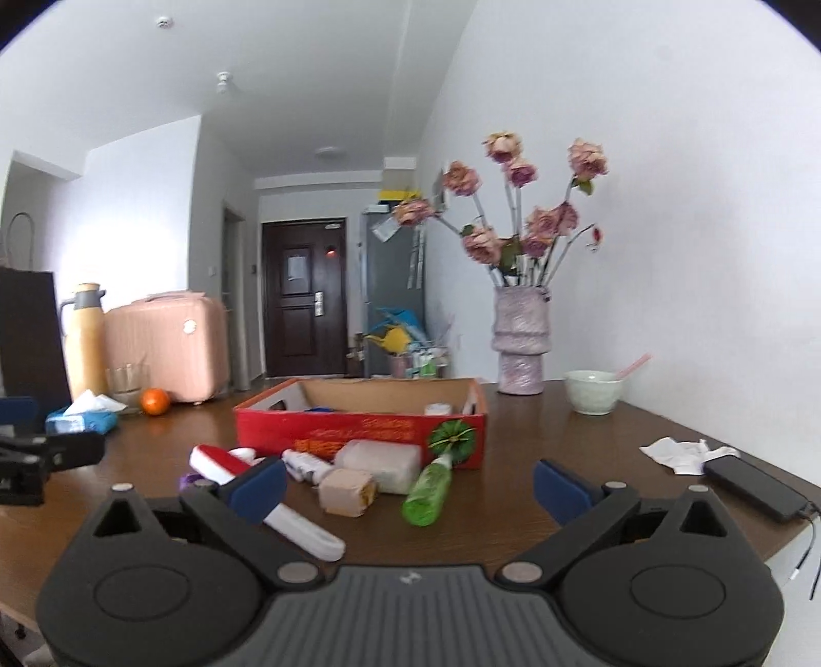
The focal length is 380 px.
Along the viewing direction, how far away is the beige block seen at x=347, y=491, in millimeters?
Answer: about 349 millimeters
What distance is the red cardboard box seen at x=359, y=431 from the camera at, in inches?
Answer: about 18.1 inches
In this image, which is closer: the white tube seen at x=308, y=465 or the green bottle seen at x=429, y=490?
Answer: the green bottle
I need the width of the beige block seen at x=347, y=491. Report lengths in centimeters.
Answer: about 5.9 centimeters
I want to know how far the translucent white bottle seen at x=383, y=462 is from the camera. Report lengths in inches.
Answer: about 15.8 inches
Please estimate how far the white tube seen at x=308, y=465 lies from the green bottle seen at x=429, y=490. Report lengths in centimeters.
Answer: about 15.1 centimeters
